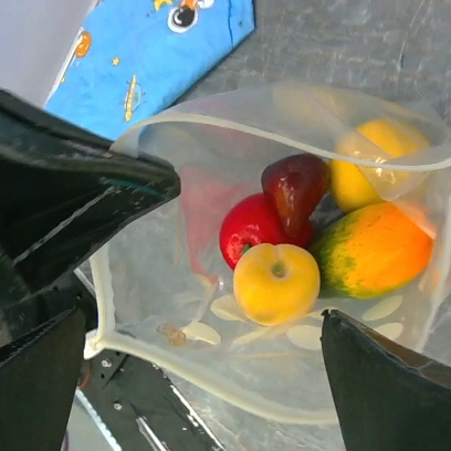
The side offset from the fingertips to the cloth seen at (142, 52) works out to 7 centimetres to the left.
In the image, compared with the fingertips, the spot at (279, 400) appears lower.
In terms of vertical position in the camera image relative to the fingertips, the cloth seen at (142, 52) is further up.
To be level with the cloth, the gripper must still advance 41 centimetres.
